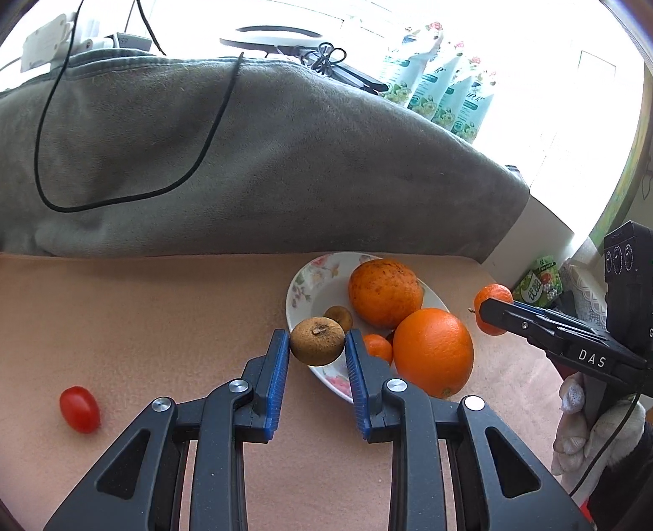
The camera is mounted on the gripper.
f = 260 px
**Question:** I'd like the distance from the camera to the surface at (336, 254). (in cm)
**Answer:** About 27.1cm.

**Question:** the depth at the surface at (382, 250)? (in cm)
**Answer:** About 32.8cm.

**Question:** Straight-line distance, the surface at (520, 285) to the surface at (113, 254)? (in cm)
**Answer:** About 93.3cm.

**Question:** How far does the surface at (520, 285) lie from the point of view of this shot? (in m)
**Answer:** About 0.642m.

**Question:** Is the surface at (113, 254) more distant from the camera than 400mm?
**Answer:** Nope.

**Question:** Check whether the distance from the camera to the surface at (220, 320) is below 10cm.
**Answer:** Nope.

